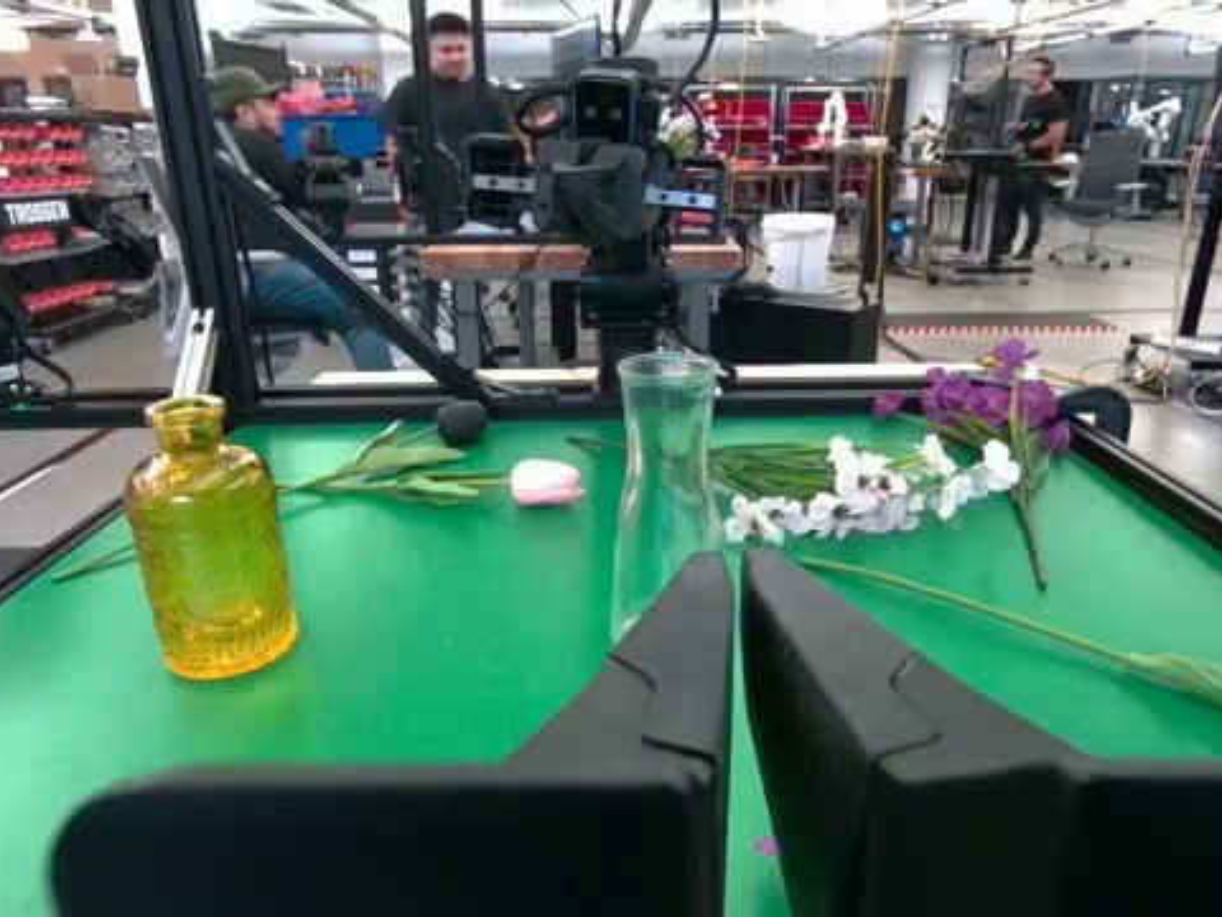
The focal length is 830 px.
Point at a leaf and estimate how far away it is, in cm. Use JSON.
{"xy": [1215, 683], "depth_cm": 36.8}
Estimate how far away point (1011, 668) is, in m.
0.396
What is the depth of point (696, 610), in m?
0.085
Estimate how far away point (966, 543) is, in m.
0.518
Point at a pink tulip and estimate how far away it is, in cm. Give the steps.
Pixel: (543, 480)
Edge pixels: (510, 482), (579, 482)
Size in pixels = 579 − 510 = 69 px
True size ≈ 4.8 cm
Depth = focal length × true size ÷ size in pixels = 830 × 4.8 ÷ 69 = 57.7 cm
